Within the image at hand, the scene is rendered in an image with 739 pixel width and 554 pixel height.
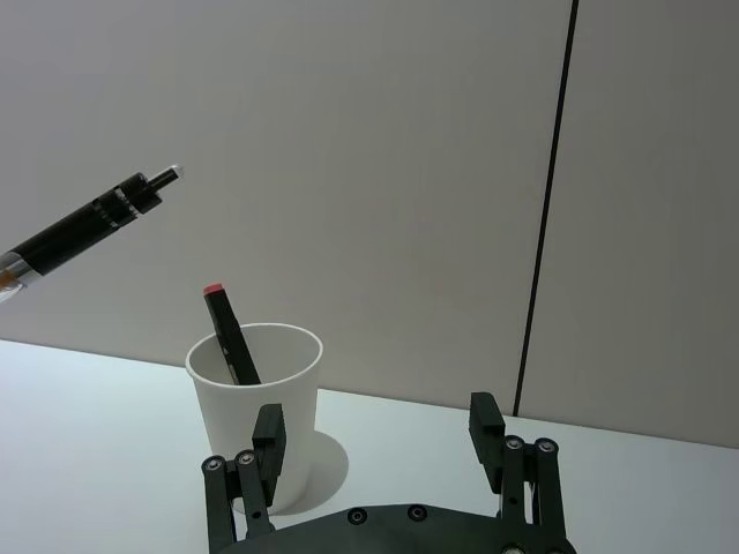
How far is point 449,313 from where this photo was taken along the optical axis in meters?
0.41

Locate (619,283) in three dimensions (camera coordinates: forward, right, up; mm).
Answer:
(364, 203, -5)

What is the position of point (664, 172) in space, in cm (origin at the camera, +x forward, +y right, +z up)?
(32.9, 21.8, 7.7)

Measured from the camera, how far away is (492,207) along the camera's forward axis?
369mm

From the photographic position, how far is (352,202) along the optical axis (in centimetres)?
39.7

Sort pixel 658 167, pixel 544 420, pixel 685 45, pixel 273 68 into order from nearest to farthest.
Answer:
pixel 685 45, pixel 658 167, pixel 273 68, pixel 544 420

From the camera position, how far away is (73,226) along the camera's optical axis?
0.14 m

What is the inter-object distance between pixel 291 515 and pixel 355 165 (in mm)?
275

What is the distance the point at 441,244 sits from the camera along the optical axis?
0.39 m

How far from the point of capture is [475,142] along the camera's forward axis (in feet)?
1.17

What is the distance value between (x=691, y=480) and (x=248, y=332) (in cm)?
35.7

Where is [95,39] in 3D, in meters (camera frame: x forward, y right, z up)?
(0.401, -0.241, 0.212)

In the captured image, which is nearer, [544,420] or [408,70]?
[408,70]

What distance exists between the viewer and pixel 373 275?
0.41m

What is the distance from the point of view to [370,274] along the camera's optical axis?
415 mm

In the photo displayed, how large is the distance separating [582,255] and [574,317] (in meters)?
0.06

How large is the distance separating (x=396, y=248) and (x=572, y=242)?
14.3 centimetres

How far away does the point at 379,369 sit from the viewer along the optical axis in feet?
1.46

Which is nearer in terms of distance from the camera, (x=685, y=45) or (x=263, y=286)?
(x=685, y=45)

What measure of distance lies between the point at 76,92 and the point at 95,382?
288mm

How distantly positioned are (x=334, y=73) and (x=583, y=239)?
23.9 centimetres

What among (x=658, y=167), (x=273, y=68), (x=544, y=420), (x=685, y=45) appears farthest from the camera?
(x=544, y=420)

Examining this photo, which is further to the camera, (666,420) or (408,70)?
(666,420)
